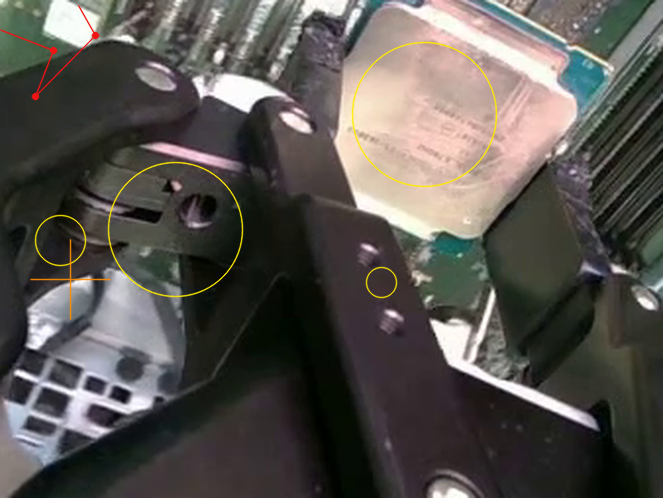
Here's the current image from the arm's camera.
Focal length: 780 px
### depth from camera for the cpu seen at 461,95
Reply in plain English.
The cpu seen at 461,95 sits about 138 millimeters away.

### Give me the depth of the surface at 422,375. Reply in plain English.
Somewhere near 74 millimeters.

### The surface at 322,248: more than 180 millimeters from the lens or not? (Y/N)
N

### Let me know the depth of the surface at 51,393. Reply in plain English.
289 millimeters from the camera.

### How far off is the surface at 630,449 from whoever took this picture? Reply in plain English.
84 millimeters, roughly.

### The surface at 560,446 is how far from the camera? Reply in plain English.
I'd say 87 millimeters.

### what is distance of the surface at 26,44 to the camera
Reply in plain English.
Approximately 211 millimeters.

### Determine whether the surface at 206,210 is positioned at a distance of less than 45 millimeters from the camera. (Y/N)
N

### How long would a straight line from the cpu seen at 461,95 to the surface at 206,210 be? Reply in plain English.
I get 56 millimeters.

